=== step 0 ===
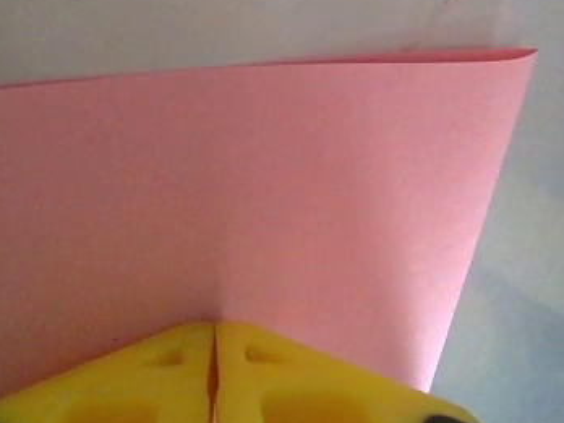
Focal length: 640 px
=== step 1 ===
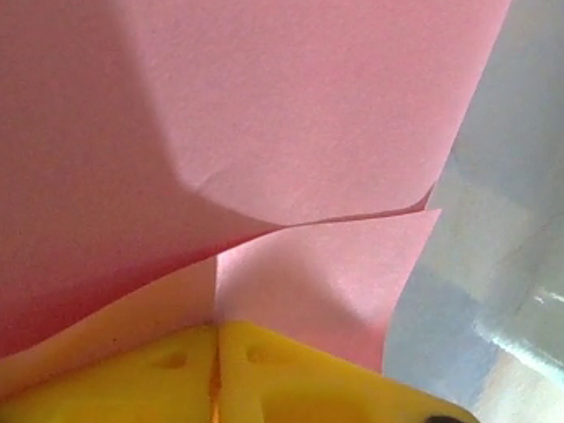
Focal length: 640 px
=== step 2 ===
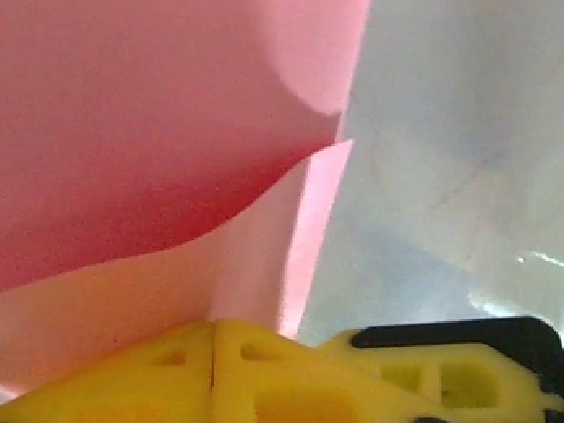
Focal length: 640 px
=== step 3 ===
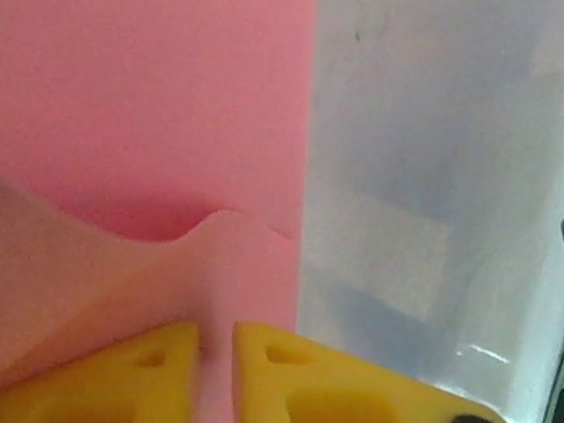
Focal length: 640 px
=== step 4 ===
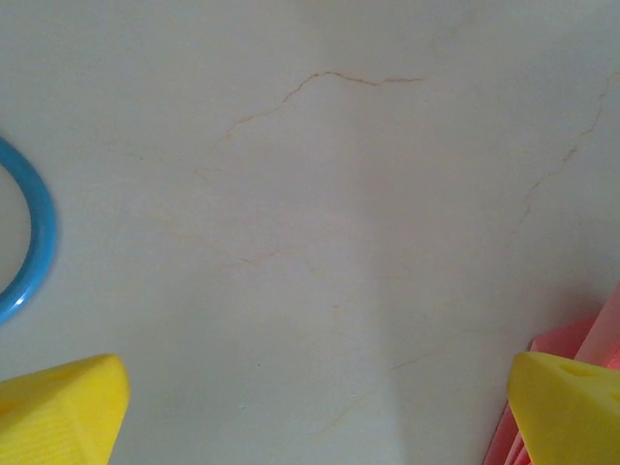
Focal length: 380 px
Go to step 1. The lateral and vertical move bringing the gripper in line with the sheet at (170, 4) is 0.5 cm left and 5.4 cm up.
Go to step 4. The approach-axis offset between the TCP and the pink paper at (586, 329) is 12.1 cm.
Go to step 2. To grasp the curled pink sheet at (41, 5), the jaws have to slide left.
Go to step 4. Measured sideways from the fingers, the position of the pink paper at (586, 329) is 17.3 cm right.
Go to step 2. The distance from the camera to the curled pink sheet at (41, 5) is 7.4 cm.
